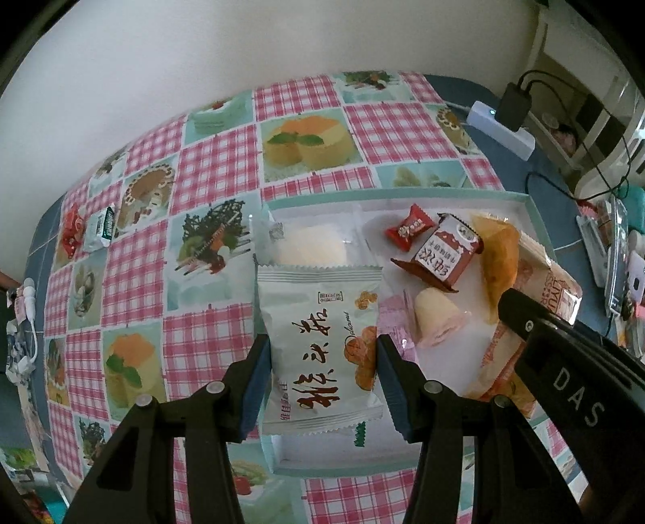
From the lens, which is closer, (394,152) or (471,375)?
(471,375)

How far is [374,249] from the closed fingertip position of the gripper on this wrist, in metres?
0.112

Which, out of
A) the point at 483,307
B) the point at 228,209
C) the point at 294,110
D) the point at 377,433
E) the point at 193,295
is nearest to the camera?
the point at 377,433

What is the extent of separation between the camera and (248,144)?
276 mm

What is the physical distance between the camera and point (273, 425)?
0.106 metres

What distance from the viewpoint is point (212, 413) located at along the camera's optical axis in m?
0.062

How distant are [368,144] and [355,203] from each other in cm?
10.3

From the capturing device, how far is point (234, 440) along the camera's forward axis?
6.2cm

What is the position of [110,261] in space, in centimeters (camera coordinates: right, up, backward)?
(-29.1, 2.1, -24.8)

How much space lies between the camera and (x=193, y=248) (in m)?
0.236

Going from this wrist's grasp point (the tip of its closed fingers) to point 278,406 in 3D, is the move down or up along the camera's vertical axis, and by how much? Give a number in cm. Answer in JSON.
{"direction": "down", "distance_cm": 2.7}

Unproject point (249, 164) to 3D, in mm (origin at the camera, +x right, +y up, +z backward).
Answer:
(-86, 135, -266)

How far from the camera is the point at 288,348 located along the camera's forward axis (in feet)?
0.359

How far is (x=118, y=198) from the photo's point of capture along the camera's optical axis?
0.922 ft

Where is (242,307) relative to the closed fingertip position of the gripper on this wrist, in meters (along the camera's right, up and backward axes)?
(-0.070, 0.007, -0.080)

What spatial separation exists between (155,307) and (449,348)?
0.942 feet

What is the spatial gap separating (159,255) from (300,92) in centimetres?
29.8

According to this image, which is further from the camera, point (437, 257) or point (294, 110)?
point (294, 110)

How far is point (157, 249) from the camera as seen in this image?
0.242 meters

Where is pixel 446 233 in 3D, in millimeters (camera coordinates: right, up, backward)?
(105, 36, -187)

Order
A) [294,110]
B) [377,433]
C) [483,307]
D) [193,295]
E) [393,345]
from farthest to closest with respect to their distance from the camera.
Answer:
[294,110] > [193,295] > [483,307] > [377,433] > [393,345]

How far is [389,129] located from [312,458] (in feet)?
1.188

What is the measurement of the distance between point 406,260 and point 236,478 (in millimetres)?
250

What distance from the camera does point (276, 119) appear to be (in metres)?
0.283

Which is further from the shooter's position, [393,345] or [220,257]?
[220,257]

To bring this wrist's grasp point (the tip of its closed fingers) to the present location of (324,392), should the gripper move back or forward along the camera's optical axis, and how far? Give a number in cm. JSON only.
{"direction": "back", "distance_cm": 2.5}

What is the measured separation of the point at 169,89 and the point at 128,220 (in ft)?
0.799
